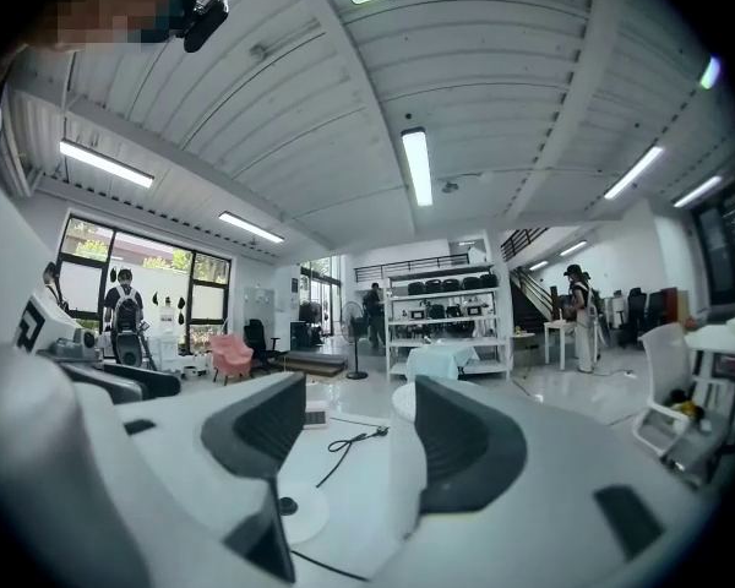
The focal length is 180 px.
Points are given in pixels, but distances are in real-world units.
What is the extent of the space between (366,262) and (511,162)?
4.047 m

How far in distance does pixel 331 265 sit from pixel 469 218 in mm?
3752

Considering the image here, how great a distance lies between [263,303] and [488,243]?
4873 mm

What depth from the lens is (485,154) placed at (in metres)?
1.634

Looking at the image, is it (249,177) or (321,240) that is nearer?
(249,177)

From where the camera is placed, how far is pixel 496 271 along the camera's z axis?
282.2 centimetres

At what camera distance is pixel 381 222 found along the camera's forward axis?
328.3 cm

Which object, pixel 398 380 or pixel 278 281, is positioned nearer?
pixel 398 380

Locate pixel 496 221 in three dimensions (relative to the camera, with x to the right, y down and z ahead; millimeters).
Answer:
(2463, -1361, 2975)

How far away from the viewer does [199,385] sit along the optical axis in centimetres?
229.7

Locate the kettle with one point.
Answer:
(404, 477)

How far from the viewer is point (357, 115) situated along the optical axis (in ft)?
4.064

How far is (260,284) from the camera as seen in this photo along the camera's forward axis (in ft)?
13.752

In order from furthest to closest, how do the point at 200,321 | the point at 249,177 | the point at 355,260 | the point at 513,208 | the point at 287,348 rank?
the point at 355,260, the point at 287,348, the point at 200,321, the point at 513,208, the point at 249,177

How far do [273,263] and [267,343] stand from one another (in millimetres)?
2061

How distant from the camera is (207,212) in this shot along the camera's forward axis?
7.466 ft

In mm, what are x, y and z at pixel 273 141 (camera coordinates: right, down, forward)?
(-924, -1518, 1385)

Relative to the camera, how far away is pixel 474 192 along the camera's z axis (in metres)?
2.375
